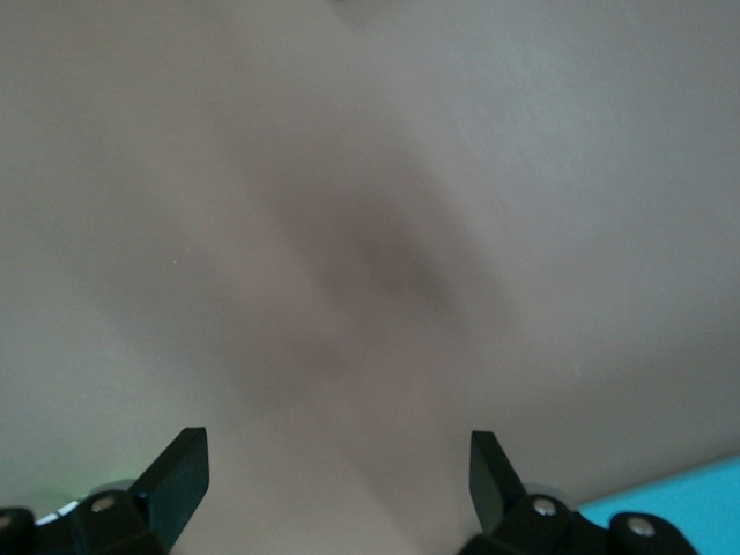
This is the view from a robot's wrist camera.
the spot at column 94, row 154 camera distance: 14 inches.
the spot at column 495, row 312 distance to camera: 13 inches.
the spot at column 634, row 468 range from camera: 14 inches.
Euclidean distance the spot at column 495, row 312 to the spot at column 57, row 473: 19 inches.
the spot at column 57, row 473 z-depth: 19 inches.
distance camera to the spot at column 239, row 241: 14 inches.
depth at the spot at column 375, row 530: 16 inches.
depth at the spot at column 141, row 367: 16 inches.
